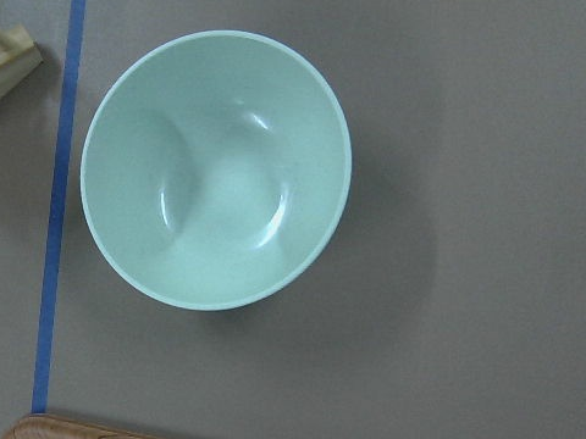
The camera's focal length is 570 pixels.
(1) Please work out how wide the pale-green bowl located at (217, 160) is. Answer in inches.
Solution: Around 5.3 inches across.
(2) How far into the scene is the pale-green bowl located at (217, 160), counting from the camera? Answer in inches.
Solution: About 12.8 inches from the camera.
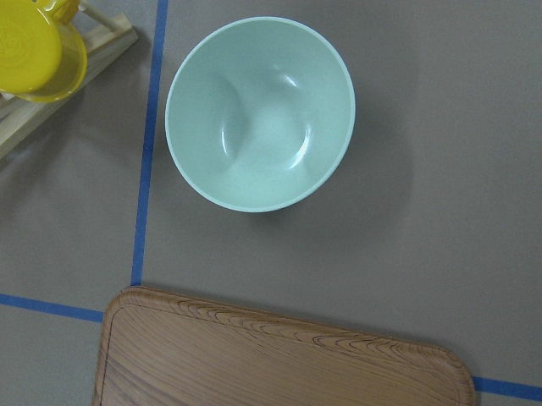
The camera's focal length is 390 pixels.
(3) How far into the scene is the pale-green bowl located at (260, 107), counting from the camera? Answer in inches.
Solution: About 12.7 inches from the camera.
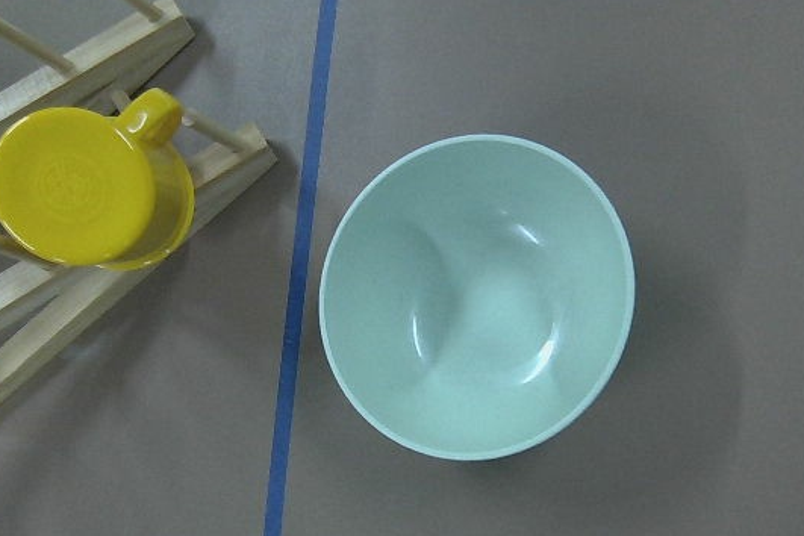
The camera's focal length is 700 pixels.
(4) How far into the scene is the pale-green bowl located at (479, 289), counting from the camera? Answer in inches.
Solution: About 13.5 inches from the camera.
